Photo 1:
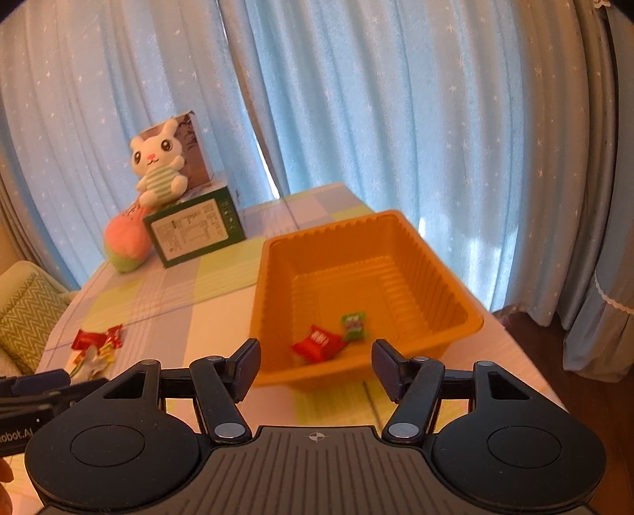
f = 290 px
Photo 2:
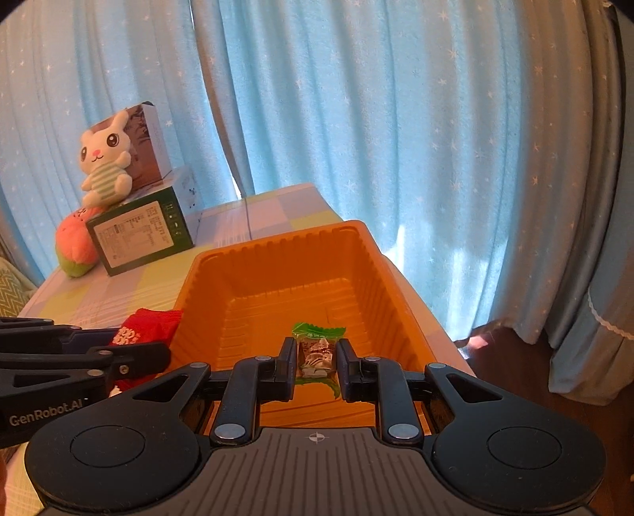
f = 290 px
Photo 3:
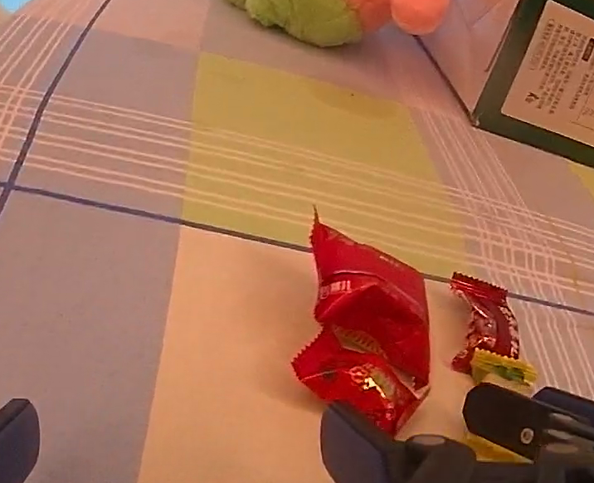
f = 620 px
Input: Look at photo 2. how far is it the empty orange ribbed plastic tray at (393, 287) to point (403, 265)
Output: Approx. 0.739 m.
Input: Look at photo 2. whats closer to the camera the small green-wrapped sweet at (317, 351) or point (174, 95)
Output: The small green-wrapped sweet at (317, 351).
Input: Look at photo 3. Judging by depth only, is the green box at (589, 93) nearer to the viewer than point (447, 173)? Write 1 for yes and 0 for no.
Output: 0
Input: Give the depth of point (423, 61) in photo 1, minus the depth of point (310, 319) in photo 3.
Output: 0.401 m.
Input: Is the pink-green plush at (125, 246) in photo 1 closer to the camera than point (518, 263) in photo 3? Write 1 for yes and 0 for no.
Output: 0
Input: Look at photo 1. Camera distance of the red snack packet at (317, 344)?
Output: Approx. 0.305 m.
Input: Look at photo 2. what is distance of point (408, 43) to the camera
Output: Approx. 0.562 m.
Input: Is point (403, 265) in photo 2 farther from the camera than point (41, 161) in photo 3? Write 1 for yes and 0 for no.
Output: 1
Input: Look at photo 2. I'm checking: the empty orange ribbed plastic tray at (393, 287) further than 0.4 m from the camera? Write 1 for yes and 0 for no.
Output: 0
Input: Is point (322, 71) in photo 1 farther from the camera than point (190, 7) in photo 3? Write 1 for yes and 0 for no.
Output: 1
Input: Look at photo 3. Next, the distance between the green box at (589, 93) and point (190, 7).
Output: Approx. 0.315 m.
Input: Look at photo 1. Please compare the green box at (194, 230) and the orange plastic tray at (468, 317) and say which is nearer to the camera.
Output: The orange plastic tray.
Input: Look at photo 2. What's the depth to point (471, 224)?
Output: Approx. 0.787 m.
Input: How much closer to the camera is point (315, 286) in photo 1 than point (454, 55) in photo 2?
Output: 0.104 m.
